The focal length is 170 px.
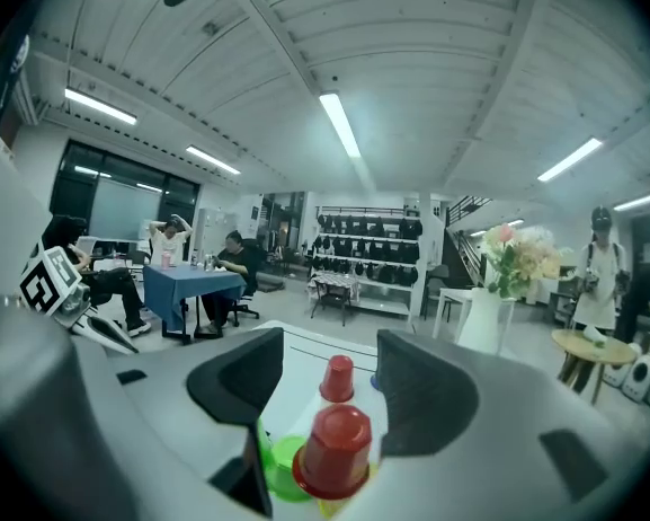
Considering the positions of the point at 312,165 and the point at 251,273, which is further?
the point at 312,165

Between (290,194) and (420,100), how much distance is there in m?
3.983

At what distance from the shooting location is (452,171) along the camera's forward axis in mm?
2291

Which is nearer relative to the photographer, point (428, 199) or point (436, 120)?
point (436, 120)

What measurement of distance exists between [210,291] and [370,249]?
2559 mm

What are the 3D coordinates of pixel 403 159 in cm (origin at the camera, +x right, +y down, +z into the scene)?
(143.9, -182.8, 260.9)

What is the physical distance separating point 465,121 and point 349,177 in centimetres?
268.5

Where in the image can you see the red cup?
[335, 452]

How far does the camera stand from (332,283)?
248.8 centimetres

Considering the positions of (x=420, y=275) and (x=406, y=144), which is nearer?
(x=406, y=144)

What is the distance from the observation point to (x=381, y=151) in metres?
2.503

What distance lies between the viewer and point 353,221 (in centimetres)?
313.9

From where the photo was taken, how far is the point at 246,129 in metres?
2.181

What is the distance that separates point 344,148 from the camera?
259.8 cm

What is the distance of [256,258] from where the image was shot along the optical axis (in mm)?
2290

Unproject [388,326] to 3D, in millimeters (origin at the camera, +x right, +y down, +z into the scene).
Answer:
(1015, 1081, 2579)

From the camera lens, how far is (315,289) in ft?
9.649

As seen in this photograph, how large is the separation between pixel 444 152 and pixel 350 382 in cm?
329.9
